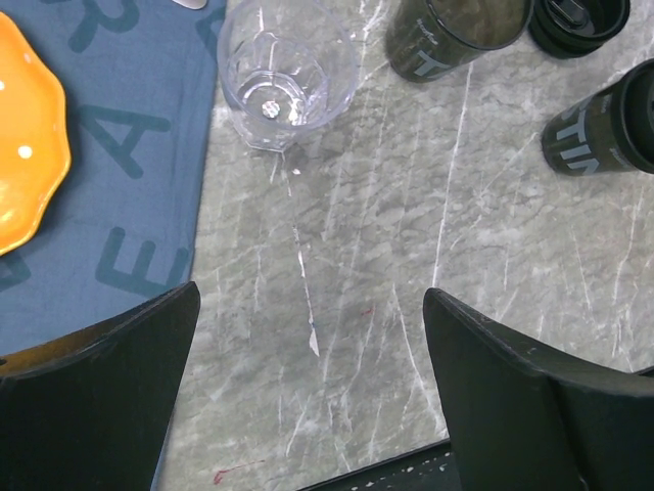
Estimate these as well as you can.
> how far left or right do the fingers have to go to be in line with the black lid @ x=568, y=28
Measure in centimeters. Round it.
23 centimeters right
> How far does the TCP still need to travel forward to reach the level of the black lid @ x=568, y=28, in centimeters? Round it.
roughly 32 centimeters
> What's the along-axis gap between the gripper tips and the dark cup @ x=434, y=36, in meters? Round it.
roughly 0.21 meters
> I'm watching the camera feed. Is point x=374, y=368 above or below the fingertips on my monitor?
below
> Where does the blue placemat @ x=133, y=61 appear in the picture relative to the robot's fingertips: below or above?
above
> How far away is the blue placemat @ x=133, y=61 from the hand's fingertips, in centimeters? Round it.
roughly 25 centimeters
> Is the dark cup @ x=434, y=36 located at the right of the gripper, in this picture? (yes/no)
yes
